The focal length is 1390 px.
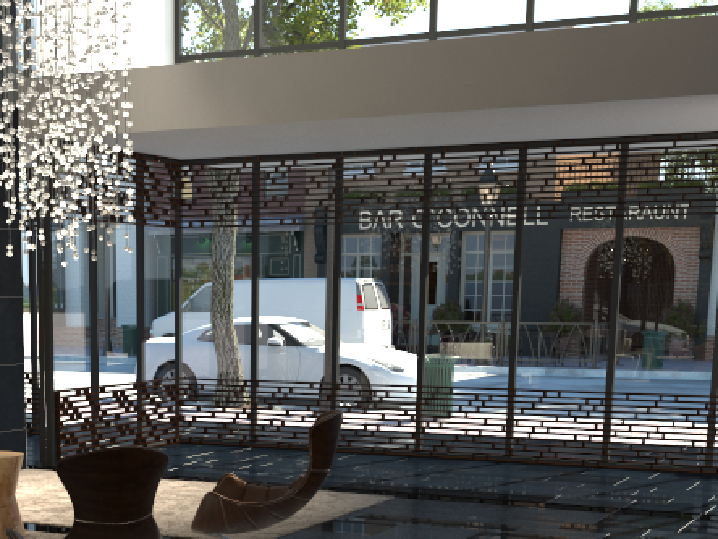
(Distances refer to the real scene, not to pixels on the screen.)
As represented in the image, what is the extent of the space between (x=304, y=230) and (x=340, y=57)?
292 cm

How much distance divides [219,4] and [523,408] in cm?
487

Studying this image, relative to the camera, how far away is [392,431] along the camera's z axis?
43.7 ft

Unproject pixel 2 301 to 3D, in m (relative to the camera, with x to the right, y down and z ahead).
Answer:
(-2.96, 0.24, 11.63)

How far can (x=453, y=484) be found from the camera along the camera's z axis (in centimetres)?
1134

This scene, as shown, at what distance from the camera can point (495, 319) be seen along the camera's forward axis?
1304cm

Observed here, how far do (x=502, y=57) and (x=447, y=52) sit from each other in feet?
1.36

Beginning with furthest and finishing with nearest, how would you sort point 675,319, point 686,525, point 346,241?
point 346,241, point 675,319, point 686,525

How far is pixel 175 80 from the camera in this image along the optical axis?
11696mm

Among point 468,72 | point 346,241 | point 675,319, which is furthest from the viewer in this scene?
point 346,241

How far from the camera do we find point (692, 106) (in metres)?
10.7

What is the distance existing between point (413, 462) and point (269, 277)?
240cm

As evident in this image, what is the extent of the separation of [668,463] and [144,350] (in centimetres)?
499

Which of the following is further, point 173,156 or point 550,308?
point 173,156

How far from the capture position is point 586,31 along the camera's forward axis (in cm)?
1046

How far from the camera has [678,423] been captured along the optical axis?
12.4 meters

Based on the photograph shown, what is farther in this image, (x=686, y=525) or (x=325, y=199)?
(x=325, y=199)

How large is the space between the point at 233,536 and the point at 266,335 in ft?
17.7

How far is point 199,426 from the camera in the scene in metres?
14.1

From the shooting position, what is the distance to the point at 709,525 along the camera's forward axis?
31.2 ft

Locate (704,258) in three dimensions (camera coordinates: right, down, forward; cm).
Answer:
(285, -4, 1239)

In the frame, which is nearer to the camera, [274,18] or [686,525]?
[686,525]

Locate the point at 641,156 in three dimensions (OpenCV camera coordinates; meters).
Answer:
(2.32, -0.87, 12.54)
